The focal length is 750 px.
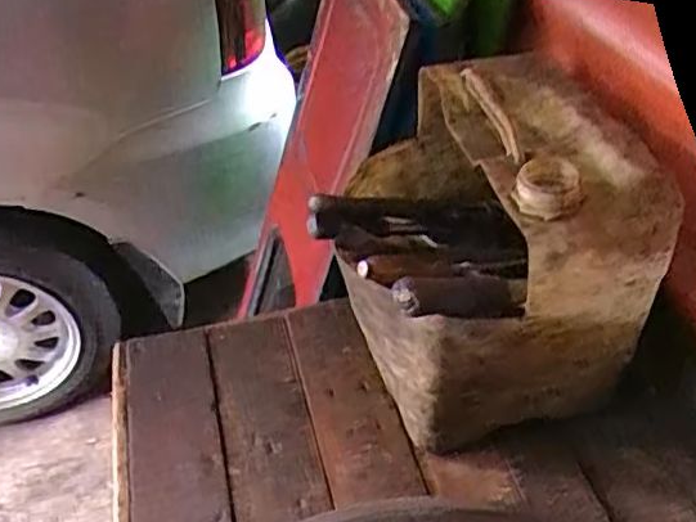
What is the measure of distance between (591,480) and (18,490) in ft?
4.158

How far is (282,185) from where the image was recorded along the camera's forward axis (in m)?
1.345

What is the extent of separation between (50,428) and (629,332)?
1.347 metres

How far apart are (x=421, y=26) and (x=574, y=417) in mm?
463

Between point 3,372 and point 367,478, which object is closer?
point 367,478

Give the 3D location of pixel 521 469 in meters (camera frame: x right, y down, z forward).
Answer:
(0.179, 0.216, 0.773)

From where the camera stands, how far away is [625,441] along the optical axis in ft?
2.556

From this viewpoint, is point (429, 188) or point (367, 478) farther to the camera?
point (429, 188)

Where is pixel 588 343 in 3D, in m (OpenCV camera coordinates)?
(0.230, 0.079, 0.714)

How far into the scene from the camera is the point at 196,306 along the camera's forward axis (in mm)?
1697

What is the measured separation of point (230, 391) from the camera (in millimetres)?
851

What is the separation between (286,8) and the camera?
262.9cm

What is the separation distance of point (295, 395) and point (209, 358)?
119 mm

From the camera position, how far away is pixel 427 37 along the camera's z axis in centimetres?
86.7

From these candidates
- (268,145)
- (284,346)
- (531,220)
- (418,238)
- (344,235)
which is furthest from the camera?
(268,145)

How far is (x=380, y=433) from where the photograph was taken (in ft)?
2.606

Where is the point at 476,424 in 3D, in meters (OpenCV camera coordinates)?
(0.133, 0.170, 0.774)

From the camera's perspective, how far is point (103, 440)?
5.370 ft

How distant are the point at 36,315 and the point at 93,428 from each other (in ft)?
0.973

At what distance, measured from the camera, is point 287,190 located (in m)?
1.365

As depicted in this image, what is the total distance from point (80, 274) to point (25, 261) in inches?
4.15

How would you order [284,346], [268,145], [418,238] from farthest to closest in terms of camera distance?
[268,145] > [284,346] > [418,238]
